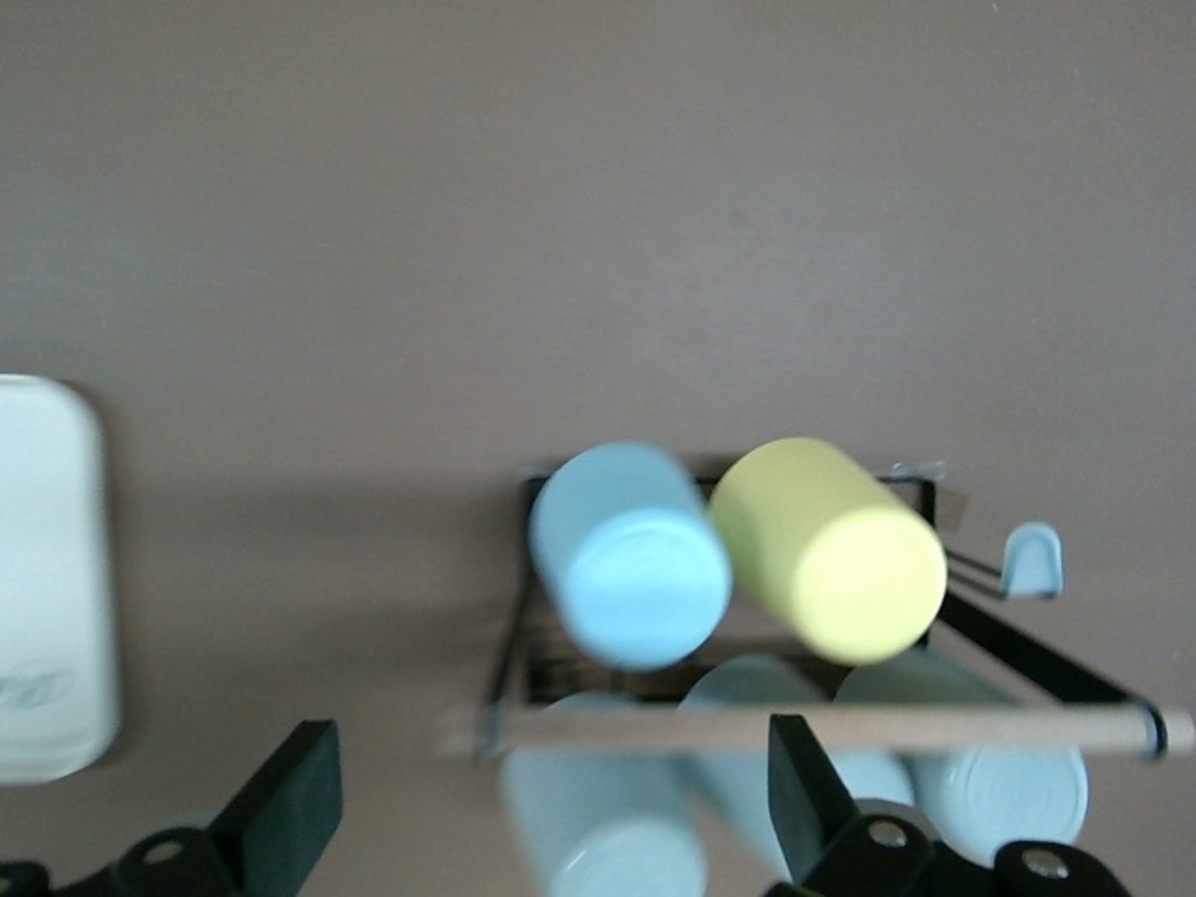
Not the length, the width: how wide is the light blue cup at [632, 565], in centimeters? A rough figure will do. Just the number.

6

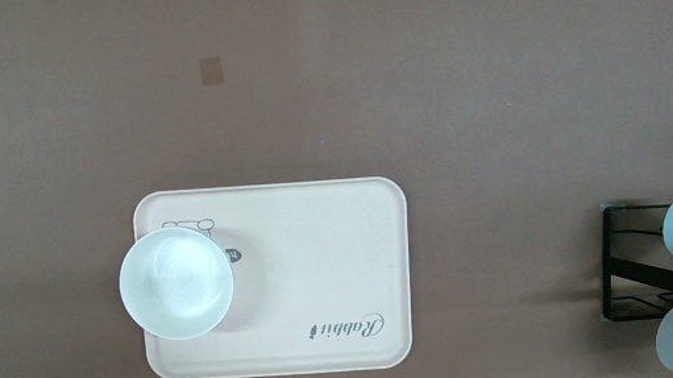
Not the length, the width: how wide is the white bowl at [177, 275], in centimeters? A rough figure will do. Just the number.

12

